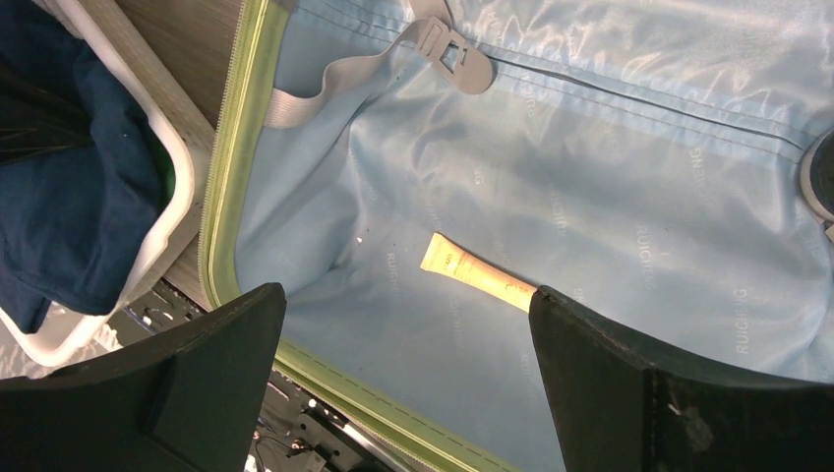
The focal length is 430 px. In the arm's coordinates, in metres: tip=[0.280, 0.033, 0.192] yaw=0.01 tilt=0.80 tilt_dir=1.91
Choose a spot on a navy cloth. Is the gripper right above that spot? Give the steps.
Navy cloth: at (79, 192)
Where the gripper would land: (480, 237)
Error right in the image ≈ -0.273 m
Error up in the image ≈ 0.033 m
Image right, in the arm's axes = (cos(yaw), sin(yaw)) = (cos(0.01), sin(0.01)) = (1.000, 0.010)
Image up, in the arm's axes = (-sin(yaw), cos(yaw)) = (-0.010, 1.000)
Move = error right × image right + error up × image up = -0.273 × (1.000, 0.010) + 0.033 × (-0.010, 1.000) = (-0.273, 0.030) m
New position = tip + move = (0.280, 0.033) + (-0.273, 0.030) = (0.007, 0.063) m
Distance to move = √((-0.273)² + 0.030²) = 0.275 m
Lined up (within 0.02 m)? 0.275 ≥ 0.02, so no
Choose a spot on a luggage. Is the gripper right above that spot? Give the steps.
Luggage: at (603, 172)
Where the gripper would land: (480, 237)
Error right in the image ≈ 0.079 m
Error up in the image ≈ 0.045 m
Image right, in the arm's axes = (cos(yaw), sin(yaw)) = (cos(0.01), sin(0.01)) = (1.000, 0.010)
Image up, in the arm's axes = (-sin(yaw), cos(yaw)) = (-0.010, 1.000)
Move = error right × image right + error up × image up = 0.079 × (1.000, 0.010) + 0.045 × (-0.010, 1.000) = (0.079, 0.046) m
New position = tip + move = (0.280, 0.033) + (0.079, 0.046) = (0.359, 0.079) m
Distance to move = √(0.079² + 0.046²) = 0.091 m
Lined up (within 0.02 m)? 0.091 ≥ 0.02, so no
